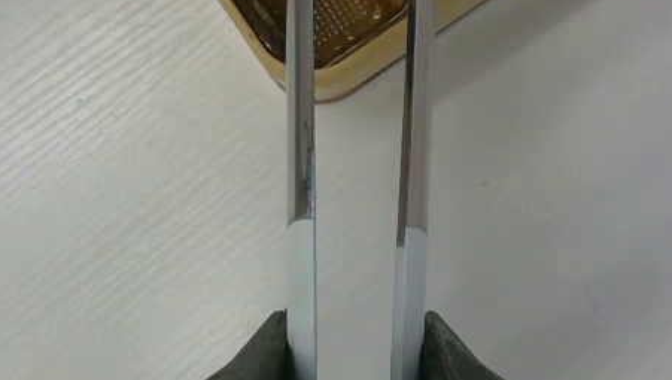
Prompt: Can you tell how far pixel (240, 327) is from the camera? [mm] Number only.
Response: 246

Prompt: From the camera, how far is pixel (201, 69)? [mm] Number only.
Response: 246

Prompt: Where along the depth axis is pixel (82, 105), counting from the camera? [mm] Number only.
Response: 247

Prompt: Between pixel (529, 30) and pixel (383, 276), what's the distance? [mm] Number only.
Response: 107

Prompt: What's the distance from my viewpoint to pixel (383, 276)? [mm] Number only.
Response: 245

Prompt: Measure pixel (240, 327) to pixel (392, 133), straight line. [mm] Number only.
Response: 94

Prompt: Check: pixel (592, 35) nearer than 600 millimeters to camera?
Response: Yes.

Prompt: Depth of pixel (392, 133) from the viewer? [mm] Number only.
Response: 244

